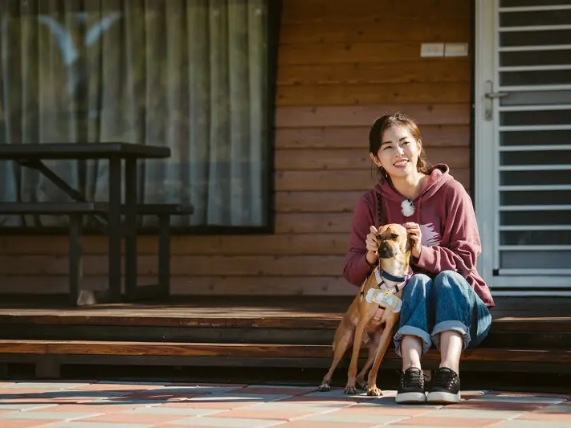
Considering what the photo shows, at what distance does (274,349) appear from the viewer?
9.15 m

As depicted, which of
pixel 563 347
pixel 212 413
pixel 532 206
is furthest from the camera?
pixel 532 206

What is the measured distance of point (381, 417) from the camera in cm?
720

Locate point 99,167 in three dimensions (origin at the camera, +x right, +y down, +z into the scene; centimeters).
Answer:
(-119, -30, 1377)

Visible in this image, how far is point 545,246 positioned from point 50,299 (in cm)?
290

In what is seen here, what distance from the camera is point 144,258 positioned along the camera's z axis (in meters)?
13.6

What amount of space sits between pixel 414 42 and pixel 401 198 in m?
4.66

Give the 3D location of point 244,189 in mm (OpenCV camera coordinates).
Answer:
(-257, -151, 13507)

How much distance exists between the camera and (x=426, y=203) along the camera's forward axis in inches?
334

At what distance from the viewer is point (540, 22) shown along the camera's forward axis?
12667 mm

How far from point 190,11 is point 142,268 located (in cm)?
166

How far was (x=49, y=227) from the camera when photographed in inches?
539

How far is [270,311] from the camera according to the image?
33.8 ft

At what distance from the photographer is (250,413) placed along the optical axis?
24.5 ft

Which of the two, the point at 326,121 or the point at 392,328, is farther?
the point at 326,121

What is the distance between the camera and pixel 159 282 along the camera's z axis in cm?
1223

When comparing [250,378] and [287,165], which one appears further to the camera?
[287,165]

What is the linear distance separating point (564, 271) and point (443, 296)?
4556 millimetres

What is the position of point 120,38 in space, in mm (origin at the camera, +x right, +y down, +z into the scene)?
(-1064, -1126, 13854)

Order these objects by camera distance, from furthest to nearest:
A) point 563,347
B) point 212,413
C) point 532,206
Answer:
1. point 532,206
2. point 563,347
3. point 212,413

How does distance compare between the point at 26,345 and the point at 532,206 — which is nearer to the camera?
the point at 26,345

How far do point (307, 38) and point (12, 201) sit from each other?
224 centimetres

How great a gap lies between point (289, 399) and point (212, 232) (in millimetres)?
5415
